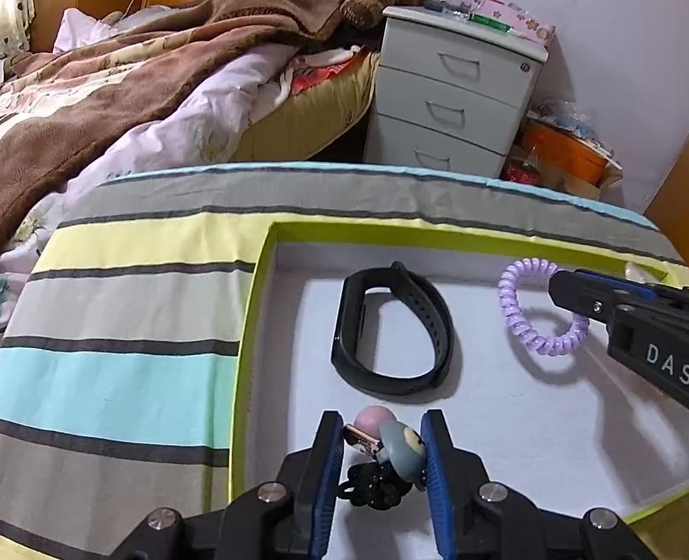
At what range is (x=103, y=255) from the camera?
202mm

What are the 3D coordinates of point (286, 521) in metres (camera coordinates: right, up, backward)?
(-0.014, -0.051, -0.066)

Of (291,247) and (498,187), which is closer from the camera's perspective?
(291,247)

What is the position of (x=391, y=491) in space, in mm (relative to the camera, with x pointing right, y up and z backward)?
(14, -65, -100)

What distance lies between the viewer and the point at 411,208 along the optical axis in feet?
0.824

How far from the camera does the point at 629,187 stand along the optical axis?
1084mm

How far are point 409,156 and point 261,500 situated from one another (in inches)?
40.30

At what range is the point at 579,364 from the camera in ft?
0.569

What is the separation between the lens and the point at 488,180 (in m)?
0.297

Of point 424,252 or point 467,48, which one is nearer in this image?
point 424,252

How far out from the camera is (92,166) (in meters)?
0.367

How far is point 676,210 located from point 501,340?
1252 millimetres

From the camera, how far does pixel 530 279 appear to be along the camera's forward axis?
179 mm

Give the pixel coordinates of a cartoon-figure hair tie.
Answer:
(386, 448)

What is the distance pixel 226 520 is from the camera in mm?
61

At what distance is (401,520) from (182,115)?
0.526 m

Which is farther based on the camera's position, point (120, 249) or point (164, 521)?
point (120, 249)

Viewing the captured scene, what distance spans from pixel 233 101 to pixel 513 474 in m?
0.583
